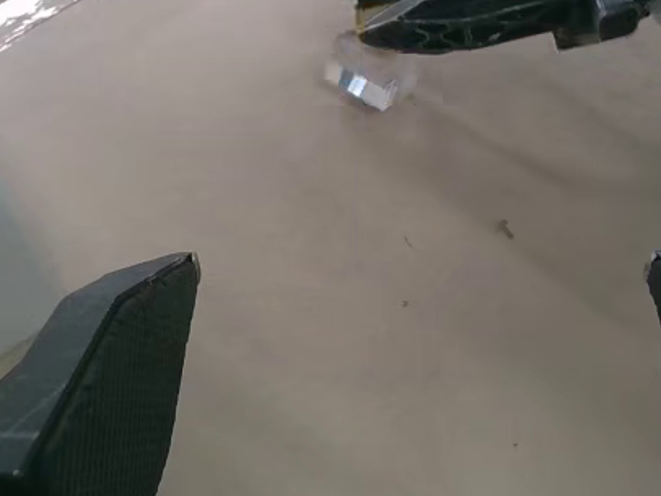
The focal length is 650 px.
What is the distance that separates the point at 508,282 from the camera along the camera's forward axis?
0.699ft

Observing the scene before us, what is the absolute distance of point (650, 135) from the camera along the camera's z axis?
0.808ft

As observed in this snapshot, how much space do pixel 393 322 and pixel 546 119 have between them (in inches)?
4.38

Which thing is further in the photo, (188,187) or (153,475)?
(188,187)

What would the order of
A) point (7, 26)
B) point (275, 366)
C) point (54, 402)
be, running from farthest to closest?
point (7, 26), point (275, 366), point (54, 402)

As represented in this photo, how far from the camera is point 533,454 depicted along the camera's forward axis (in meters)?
0.18

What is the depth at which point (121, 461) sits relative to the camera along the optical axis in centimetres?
7.1

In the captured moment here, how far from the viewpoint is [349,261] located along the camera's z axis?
219 millimetres

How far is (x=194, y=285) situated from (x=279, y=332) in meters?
0.10

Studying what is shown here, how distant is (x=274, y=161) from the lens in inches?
9.51

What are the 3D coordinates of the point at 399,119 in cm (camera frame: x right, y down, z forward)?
(2.8, -5.1, 25.4)

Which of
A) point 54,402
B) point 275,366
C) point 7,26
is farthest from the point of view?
point 7,26

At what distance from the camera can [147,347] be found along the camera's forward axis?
0.08 metres

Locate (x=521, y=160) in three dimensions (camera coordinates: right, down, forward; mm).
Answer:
(73, -33, 242)

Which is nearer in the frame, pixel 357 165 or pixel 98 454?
pixel 98 454

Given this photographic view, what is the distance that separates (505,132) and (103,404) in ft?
0.70

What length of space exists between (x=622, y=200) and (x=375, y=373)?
0.11m

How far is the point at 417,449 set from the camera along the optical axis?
181 millimetres

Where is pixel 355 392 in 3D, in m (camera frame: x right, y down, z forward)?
(0.008, 0.043, 0.191)

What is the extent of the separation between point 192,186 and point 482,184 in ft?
0.35

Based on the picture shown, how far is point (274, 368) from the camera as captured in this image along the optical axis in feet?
0.64

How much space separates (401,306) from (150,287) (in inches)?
5.32

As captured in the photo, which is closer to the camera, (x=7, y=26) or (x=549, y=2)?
(x=549, y=2)
